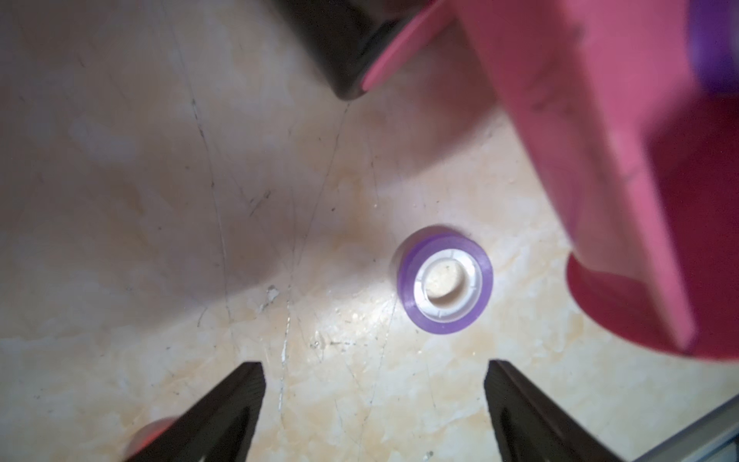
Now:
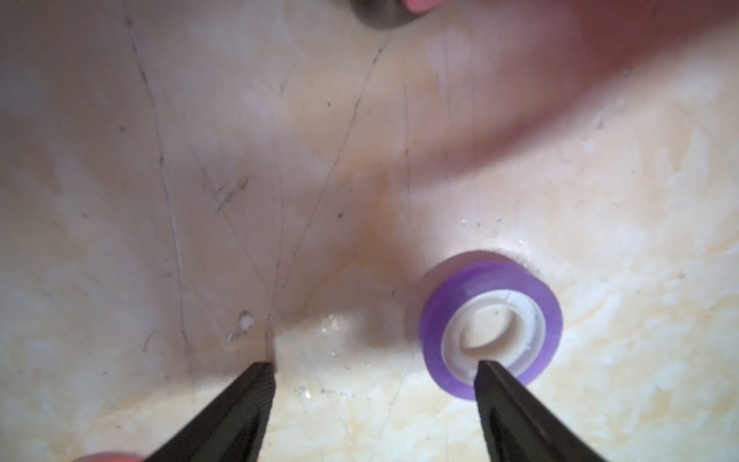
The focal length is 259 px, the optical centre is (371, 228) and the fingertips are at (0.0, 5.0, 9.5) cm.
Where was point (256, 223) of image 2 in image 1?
[276, 220]
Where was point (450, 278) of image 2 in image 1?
[413, 247]
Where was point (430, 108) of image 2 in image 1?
[383, 135]
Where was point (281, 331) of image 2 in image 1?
[298, 298]
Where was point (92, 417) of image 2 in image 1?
[156, 388]
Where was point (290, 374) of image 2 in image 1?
[306, 332]
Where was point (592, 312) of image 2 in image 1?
[513, 259]
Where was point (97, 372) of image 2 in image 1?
[162, 348]
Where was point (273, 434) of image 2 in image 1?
[296, 385]
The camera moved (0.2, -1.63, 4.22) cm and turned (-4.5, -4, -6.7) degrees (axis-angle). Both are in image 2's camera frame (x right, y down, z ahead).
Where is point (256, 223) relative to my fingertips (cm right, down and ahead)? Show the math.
Same point in image 1: (276, 220)
Lens distortion: small
Without the rotation = (276, 220) rotated by (4.5, 4, 6.7) degrees = (298, 190)
Disparity in x = 298 - 256 = 42 px
Pixels from centre = 298 - 371 = -73 px
Depth = (focal length * move right - pixels from centre * move ahead) / disparity = (259 * 0.2 - (-73) * 4.22) / 42 = (51.8 - (-308.06)) / 42 = 359.86 / 42 = 8.6 cm
Right of the camera = (x - centre x) * depth / focal length = (256 - 371) * 8.6 / 259 = -3.8 cm
Down from the camera = (y - centre y) * depth / focal length = (223 - 228) * 8.6 / 259 = -0.2 cm
From the fingertips = (right, down, depth) - fingertips = (-3.8, -0.2, 8.6) - (0.0, 5.0, 9.5) = (-3.8, -5.2, -0.9) cm
Between the fingers? no
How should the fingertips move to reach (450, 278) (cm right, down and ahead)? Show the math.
Same point in image 1: (413, 247)
Lens distortion: small
Without the rotation = (413, 247) rotated by (4.5, 4, 6.7) degrees = (430, 233)
Disparity in y = 233 - 278 = -45 px
Pixels from centre = 233 - 228 = 5 px
Depth = (focal length * move down - pixels from centre * move ahead) / disparity = (259 * (-1.63) - 5 * 4.22) / (-45) = (-422.17 - 21.1) / (-45) = -443.27 / (-45) = 9.9 cm
Right of the camera = (x - centre x) * depth / focal length = (450 - 371) * 9.9 / 259 = 3.0 cm
Down from the camera = (y - centre y) * depth / focal length = (278 - 228) * 9.9 / 259 = 1.9 cm
From the fingertips = (right, down, depth) - fingertips = (3.0, 1.9, 9.9) - (0.0, 5.0, 9.5) = (3.0, -3.1, 0.4) cm
Between the fingers? no
